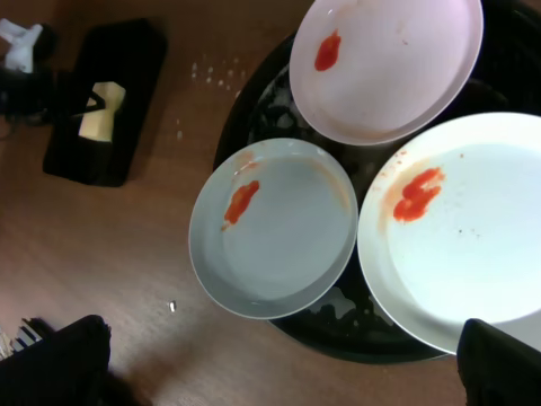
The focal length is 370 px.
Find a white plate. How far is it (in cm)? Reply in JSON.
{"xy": [268, 263], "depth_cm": 38.3}
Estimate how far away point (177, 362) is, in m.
0.431
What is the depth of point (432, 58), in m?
0.337
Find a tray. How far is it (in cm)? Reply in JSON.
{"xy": [531, 78], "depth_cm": 30.0}
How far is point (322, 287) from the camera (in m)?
0.342
